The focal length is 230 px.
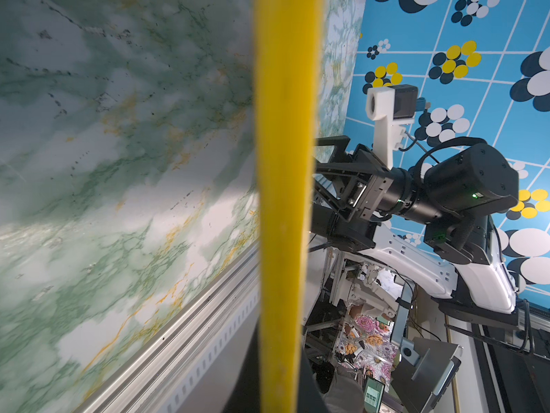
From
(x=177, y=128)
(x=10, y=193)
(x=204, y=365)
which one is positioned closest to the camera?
(x=10, y=193)

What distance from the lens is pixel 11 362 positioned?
0.136 m

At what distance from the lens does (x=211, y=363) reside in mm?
349

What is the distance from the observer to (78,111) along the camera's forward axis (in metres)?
0.127

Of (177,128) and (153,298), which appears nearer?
(177,128)

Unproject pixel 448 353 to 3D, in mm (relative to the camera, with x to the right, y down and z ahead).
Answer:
(422, 336, 591)

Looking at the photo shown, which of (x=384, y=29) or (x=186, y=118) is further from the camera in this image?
(x=384, y=29)

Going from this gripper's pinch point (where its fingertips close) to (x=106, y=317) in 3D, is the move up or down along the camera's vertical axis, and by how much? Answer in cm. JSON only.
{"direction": "down", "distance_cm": 3.4}

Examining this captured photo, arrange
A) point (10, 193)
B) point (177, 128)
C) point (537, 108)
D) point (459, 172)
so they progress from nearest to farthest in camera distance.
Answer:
point (10, 193), point (177, 128), point (459, 172), point (537, 108)

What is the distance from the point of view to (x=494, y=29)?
0.507 meters

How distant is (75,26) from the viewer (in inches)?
4.54

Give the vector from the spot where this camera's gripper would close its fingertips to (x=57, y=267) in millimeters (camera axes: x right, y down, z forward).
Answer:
(-132, -11, 44)

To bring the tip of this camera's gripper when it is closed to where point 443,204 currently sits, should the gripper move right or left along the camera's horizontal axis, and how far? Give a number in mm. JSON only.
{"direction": "right", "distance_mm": 197}

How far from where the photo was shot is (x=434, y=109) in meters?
0.614

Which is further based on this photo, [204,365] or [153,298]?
[204,365]

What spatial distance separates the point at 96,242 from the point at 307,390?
6.44 inches

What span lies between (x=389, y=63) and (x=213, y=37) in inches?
23.89

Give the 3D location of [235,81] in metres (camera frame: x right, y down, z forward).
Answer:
(-0.040, -0.123, 0.234)

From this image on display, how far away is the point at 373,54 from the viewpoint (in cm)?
62.7

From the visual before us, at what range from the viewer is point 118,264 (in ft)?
0.579

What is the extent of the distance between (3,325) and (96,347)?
0.219 feet

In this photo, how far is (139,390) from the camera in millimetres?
234

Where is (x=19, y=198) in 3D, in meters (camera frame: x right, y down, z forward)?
(-0.132, -0.004, 0.117)

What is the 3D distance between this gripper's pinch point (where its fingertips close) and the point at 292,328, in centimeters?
4.3

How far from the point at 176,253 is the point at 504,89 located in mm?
766

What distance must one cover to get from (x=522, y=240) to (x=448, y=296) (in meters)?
0.384

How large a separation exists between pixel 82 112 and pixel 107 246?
3.41 inches
